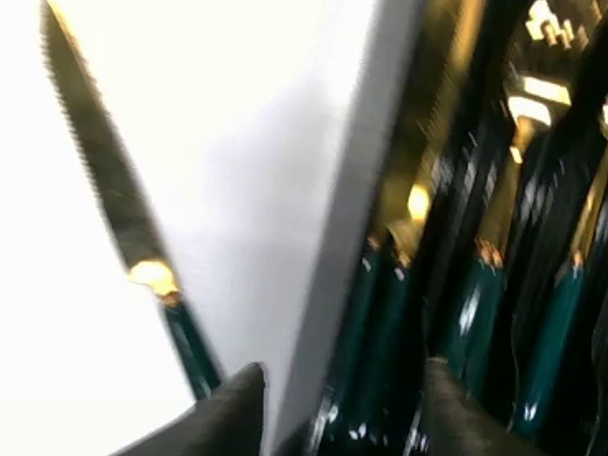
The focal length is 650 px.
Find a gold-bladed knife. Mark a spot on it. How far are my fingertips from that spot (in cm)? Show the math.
Where the fingertips would meet: pixel (342, 373), depth: about 14.9 cm
Gold-bladed knife: pixel (111, 175), depth: about 23.1 cm
Forward = object depth - fingertip depth = 23.1 - 14.9 = 8.2 cm
Right of the fingertips: about -8.6 cm
Down from the fingertips: about -6.2 cm
Distance = sqrt(forward^2 + right^2 + down^2) = sqrt(8.2^2 + (-8.6)^2 + (-6.2)^2) = 13.4 cm
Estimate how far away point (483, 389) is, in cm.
28.0
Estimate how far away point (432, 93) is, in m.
0.248
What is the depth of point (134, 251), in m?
0.240
